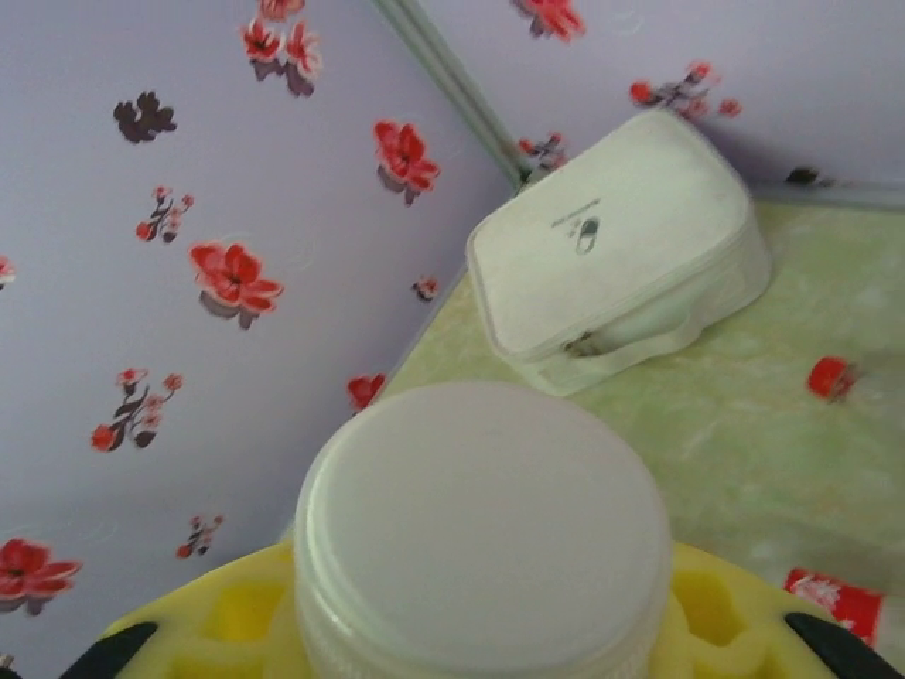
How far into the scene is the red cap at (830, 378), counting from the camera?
Maybe 379 mm.
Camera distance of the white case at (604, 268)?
I'd say 495 mm.
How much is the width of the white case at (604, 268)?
254 mm
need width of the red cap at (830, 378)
It's about 29 mm across.
